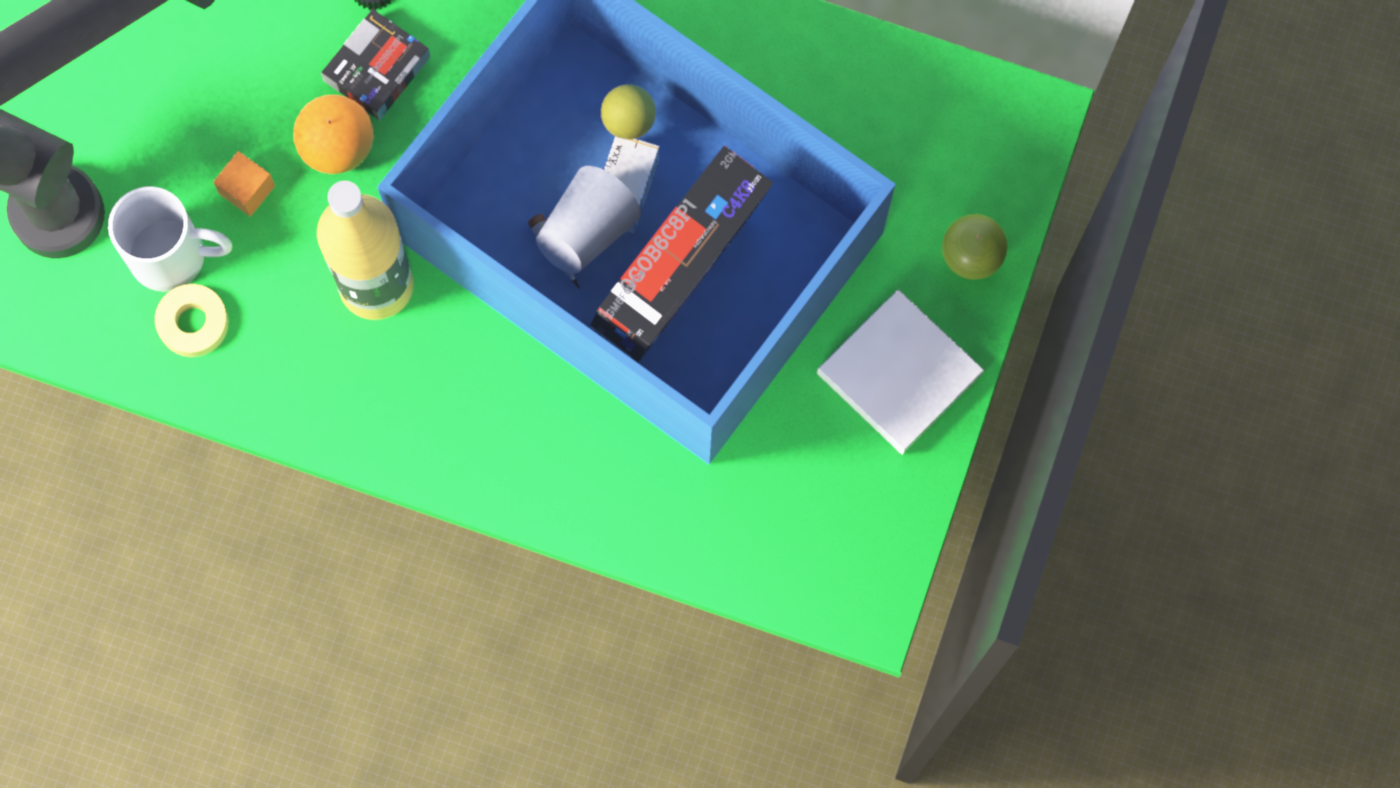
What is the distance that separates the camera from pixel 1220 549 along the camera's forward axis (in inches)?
146.10

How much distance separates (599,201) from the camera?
2.898 meters

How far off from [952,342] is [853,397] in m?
0.115

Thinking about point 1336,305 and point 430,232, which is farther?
point 1336,305

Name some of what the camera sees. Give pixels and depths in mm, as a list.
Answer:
- box (376, 64): 3028 mm

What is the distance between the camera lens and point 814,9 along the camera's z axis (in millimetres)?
3076

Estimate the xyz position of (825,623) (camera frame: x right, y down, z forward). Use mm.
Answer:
(124, 227, 2929)

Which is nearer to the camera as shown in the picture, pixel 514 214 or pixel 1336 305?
pixel 514 214

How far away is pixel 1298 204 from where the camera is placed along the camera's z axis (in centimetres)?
381.5

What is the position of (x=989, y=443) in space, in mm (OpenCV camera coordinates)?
(366, 63, 3739)

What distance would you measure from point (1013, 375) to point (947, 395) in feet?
2.667

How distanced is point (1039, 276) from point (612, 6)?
1036mm

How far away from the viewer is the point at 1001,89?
3058mm

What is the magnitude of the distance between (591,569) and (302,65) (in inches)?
23.85

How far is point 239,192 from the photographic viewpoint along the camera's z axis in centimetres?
298.2

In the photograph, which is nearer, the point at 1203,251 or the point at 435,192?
the point at 435,192

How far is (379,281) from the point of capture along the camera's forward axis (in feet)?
9.411

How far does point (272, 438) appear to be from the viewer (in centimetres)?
296.7
